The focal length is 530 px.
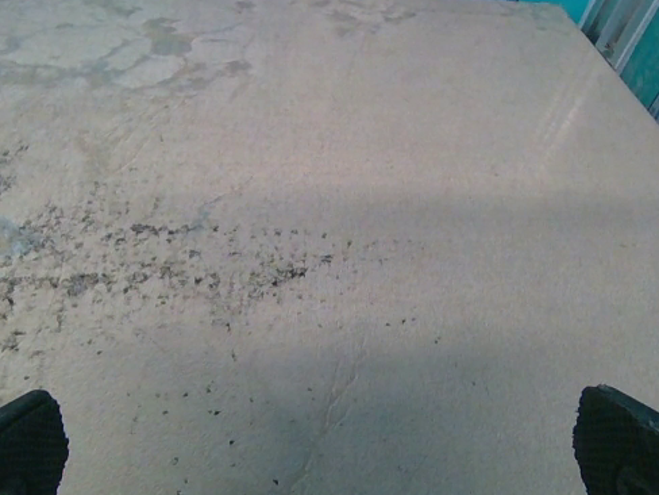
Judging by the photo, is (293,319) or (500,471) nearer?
(500,471)

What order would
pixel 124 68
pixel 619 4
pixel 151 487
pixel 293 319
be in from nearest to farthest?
pixel 151 487, pixel 293 319, pixel 124 68, pixel 619 4

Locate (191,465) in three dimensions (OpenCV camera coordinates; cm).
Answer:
(-4.4, 6.9, 16.7)

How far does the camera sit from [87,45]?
0.31m

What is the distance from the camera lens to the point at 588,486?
9.3cm

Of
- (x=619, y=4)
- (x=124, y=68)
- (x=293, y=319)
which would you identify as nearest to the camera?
(x=293, y=319)

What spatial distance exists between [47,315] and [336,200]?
13.3 centimetres

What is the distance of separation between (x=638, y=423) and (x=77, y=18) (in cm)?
36.8

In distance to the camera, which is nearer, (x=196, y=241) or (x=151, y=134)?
(x=196, y=241)

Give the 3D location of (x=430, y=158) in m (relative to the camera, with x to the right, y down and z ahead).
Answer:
(0.053, -0.047, 0.283)

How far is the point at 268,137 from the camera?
27.7cm

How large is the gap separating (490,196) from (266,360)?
145 mm

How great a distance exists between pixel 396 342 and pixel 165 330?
88 mm

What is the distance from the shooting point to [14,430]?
0.08 m

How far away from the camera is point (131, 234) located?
8.81 inches

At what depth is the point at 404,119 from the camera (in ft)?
0.99

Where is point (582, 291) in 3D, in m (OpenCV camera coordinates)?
(0.112, 0.019, 0.237)

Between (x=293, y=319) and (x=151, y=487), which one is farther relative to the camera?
(x=293, y=319)

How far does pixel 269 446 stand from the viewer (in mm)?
175

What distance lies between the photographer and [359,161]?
274 millimetres

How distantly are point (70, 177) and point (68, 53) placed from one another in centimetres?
10.9

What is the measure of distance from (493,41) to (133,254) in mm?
298

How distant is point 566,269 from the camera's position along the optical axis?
0.802ft
